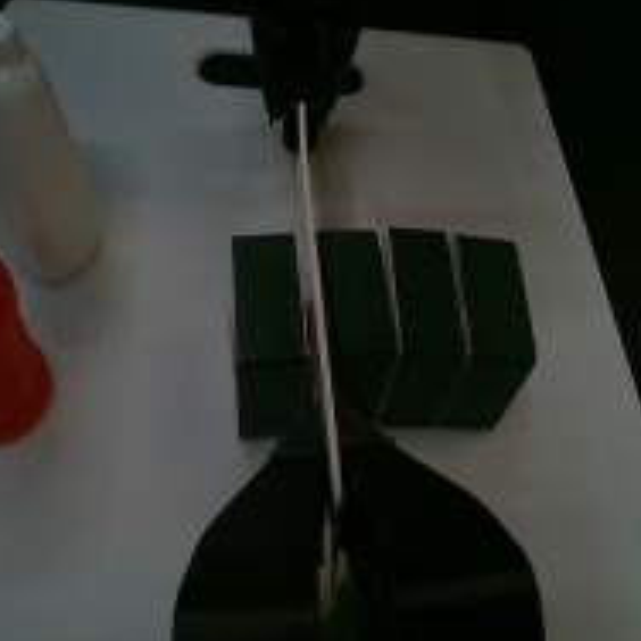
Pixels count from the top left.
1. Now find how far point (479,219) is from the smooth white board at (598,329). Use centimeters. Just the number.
5.6
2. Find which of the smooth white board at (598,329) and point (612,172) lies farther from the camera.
point (612,172)
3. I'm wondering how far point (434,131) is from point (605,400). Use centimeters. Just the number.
10.9
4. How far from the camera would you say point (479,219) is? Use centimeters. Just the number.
22.2
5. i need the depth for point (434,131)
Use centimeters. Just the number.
23.8
